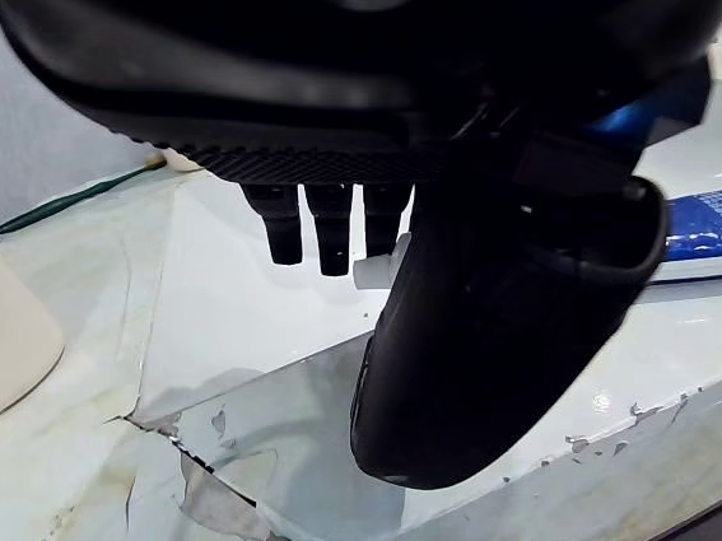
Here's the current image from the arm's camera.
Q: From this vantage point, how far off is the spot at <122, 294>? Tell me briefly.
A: 24.0 centimetres or so.
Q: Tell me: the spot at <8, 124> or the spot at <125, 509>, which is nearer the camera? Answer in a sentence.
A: The spot at <125, 509> is nearer.
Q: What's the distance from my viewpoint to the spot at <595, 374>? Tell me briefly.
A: Somewhere near 11.5 centimetres.
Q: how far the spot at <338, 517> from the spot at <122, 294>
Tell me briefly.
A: approx 20.2 centimetres
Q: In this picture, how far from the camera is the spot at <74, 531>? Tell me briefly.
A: 11.7 centimetres from the camera.
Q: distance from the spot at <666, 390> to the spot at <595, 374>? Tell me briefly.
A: Best guess: 1.9 centimetres.
